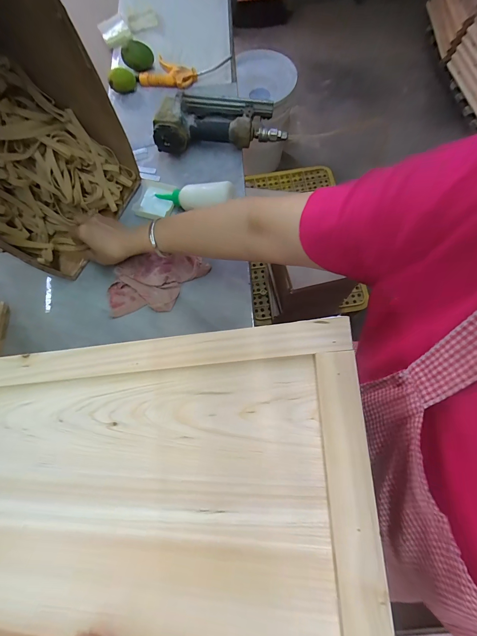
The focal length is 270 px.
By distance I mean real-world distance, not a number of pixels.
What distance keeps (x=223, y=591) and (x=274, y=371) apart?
0.150 m

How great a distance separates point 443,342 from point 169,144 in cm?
57.8

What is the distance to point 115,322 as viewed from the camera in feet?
1.568

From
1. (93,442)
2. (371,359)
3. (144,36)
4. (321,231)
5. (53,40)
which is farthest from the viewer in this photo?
(144,36)

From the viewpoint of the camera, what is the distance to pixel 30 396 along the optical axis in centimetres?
24.0

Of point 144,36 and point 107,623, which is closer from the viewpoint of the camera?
point 107,623

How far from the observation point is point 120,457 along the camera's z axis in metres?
0.215

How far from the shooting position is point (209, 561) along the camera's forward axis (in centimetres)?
18.5

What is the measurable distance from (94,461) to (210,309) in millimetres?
301

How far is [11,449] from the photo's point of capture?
0.758 feet

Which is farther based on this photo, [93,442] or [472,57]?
[472,57]

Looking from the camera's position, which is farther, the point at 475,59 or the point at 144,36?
the point at 475,59

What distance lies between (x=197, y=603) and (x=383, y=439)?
188mm

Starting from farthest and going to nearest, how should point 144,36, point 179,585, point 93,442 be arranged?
point 144,36 → point 93,442 → point 179,585

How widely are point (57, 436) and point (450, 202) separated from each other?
0.343 m

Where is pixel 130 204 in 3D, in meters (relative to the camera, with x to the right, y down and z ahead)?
(-0.214, -0.225, 0.530)

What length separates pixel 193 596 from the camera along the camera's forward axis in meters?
0.181

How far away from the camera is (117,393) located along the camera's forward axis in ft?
0.749

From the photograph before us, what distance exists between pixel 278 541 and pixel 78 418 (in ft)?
0.600

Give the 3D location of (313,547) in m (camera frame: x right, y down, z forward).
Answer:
(0.050, 0.154, 0.179)

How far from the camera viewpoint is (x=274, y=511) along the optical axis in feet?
0.616

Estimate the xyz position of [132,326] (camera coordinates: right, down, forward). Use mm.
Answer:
(-187, 15, 472)

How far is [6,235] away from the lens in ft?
1.456
